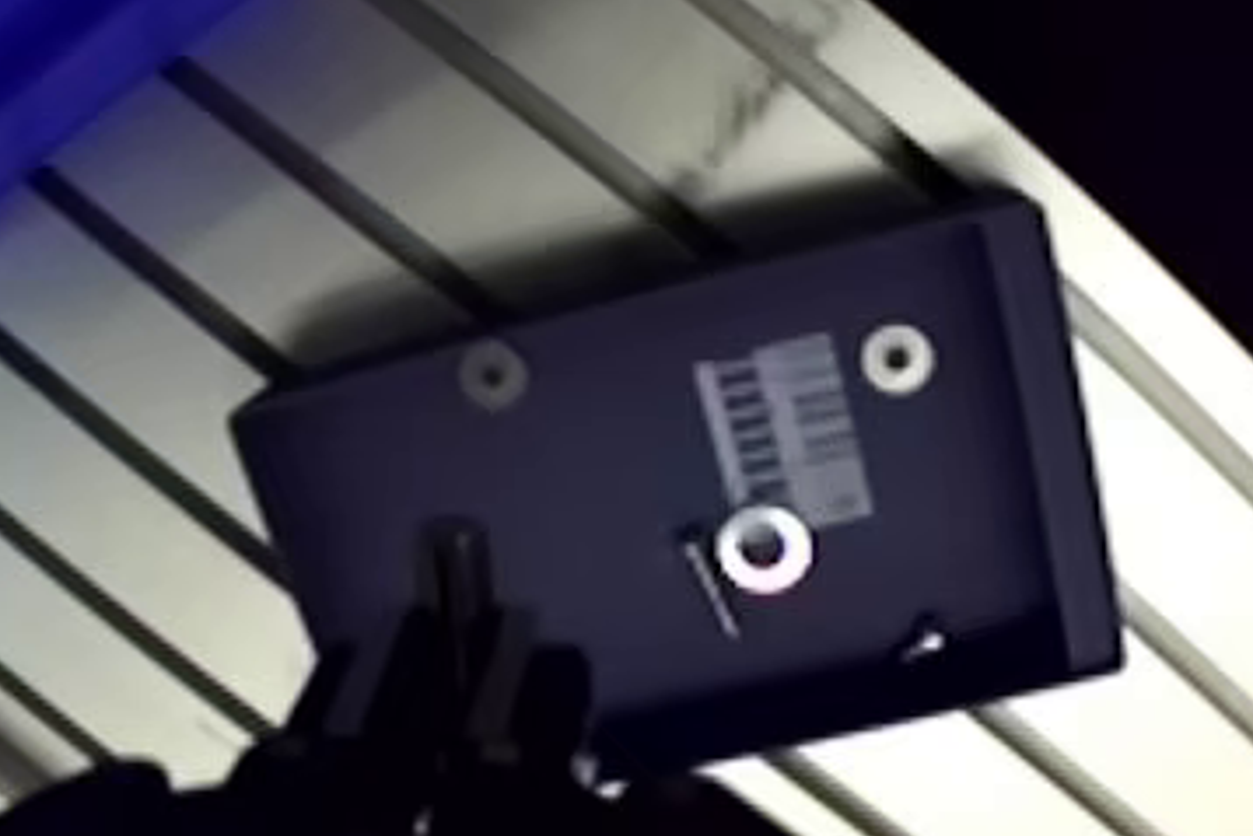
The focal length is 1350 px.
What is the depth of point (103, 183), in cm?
33.7
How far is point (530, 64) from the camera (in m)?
0.322
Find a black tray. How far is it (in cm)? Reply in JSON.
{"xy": [586, 515], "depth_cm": 35.9}
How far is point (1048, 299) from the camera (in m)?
0.306
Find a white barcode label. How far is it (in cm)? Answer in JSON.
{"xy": [792, 421], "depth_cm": 34.5}
